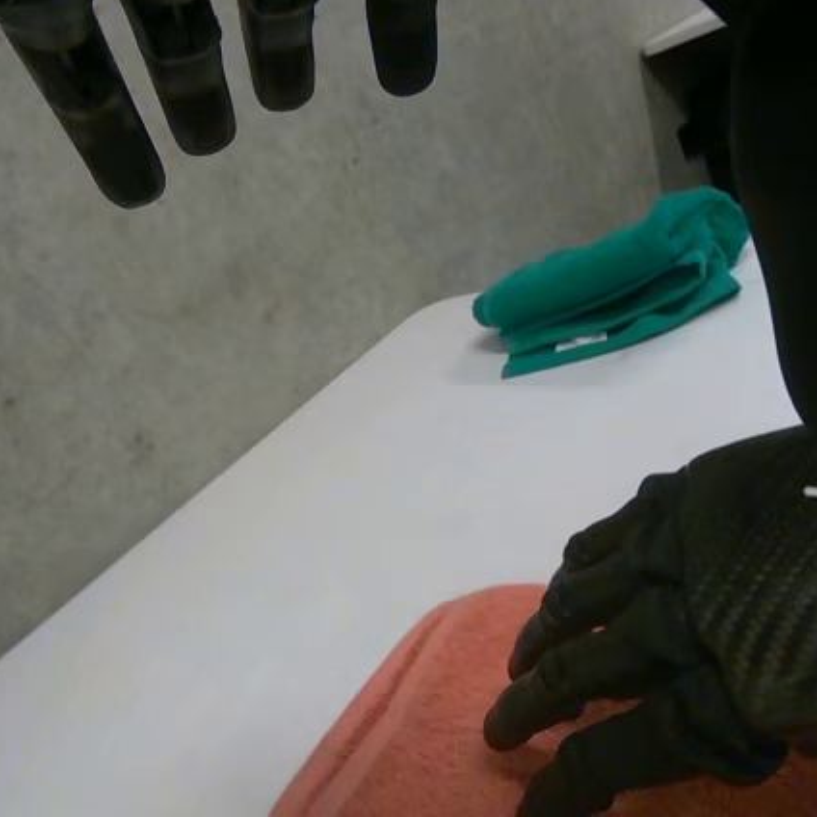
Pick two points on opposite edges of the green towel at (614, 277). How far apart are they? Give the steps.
True span: about 8.7 cm
Edges: (597, 243), (645, 338)
Apparent span = sqrt((645 - 597)^2 + (338 - 243)^2) = 106 px
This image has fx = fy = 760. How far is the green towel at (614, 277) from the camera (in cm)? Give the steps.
Depth = focal length * true span / apparent span = 760 * 8.7 / 106 = 62.4 cm
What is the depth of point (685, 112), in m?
1.829
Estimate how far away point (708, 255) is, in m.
0.606
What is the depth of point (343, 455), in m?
0.661
